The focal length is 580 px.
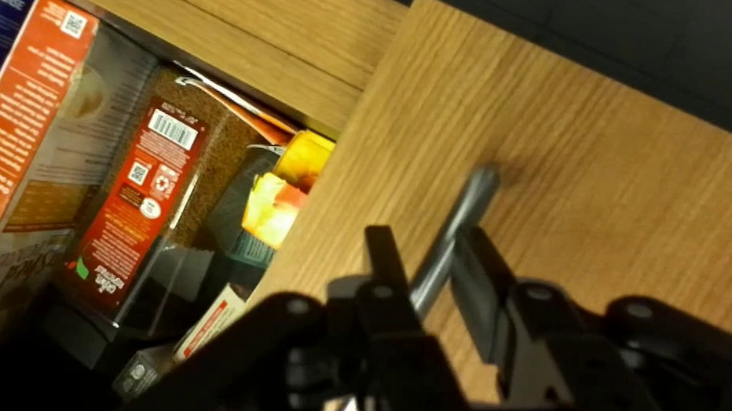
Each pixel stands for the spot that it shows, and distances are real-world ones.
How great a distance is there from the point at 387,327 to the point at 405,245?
0.283ft

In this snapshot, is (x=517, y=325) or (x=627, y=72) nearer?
(x=517, y=325)

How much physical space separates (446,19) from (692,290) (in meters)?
0.118

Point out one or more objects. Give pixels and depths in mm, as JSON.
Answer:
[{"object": "orange box", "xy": [7, 149], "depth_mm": 331}]

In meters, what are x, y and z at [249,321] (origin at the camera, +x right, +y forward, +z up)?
(-0.023, 0.112, -0.023)

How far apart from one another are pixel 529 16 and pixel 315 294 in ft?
1.270

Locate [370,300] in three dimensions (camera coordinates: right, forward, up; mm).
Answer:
(1, 123, -20)

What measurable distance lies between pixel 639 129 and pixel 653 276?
4.8 centimetres

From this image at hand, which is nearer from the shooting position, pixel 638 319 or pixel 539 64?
pixel 638 319

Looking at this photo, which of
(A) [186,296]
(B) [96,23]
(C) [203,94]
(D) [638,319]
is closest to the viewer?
(D) [638,319]

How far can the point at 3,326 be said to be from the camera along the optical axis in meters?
0.390

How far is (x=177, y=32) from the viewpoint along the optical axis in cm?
23.4

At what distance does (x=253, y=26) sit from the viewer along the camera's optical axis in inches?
9.06

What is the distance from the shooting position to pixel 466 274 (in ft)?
0.517

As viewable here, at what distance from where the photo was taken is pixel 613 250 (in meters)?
0.193

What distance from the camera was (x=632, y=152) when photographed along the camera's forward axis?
19.4 cm

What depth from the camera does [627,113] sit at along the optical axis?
19.4cm

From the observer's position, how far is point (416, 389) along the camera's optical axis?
0.090m
